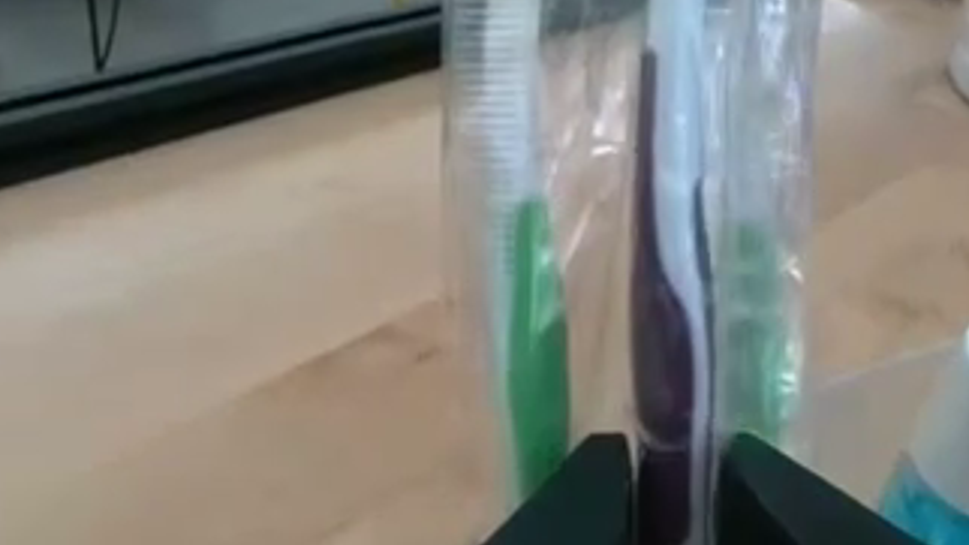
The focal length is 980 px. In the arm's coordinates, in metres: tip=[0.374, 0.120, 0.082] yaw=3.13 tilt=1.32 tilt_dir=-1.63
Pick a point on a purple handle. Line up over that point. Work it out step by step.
Purple handle: pixel (663, 317)
Spot straight below the gripper: (663, 466)
Error right in the image ≈ -0.005 m
Error up in the image ≈ 0.000 m
Image right, in the arm's axes = (cos(yaw), sin(yaw)) = (cos(3.13), sin(3.13)) = (-1.000, 0.012)
Image up, in the arm's axes = (-sin(yaw), cos(yaw)) = (-0.012, -1.000)
Move = error right × image right + error up × image up = -0.005 × (-1.000, 0.012) + 0.000 × (-0.012, -1.000) = (0.005, 0.000) m
Target = tip + move = (0.374, 0.120) + (0.005, 0.000) = (0.379, 0.120) m
Length of the move = √(0.005² + 0.000²) = 0.005 m
Lined up already (within 0.02 m)? 0.005 < 0.02, so yes
